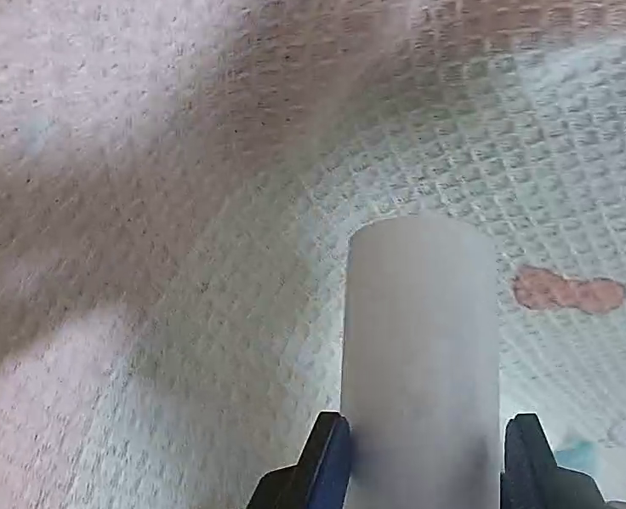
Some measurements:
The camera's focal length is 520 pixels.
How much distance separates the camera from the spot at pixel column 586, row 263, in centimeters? The spot at pixel column 586, row 263 sits about 18.4cm away.
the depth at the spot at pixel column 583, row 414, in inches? The depth is 9.7in.
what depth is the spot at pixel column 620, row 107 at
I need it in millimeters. The camera is 144mm from the spot at pixel column 620, row 107.
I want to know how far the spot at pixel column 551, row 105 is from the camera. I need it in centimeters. Somewhere near 15.3cm.
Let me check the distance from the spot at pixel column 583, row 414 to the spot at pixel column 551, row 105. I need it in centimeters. Just about 17.9cm.
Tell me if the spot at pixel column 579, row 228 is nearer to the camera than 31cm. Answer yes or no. Yes
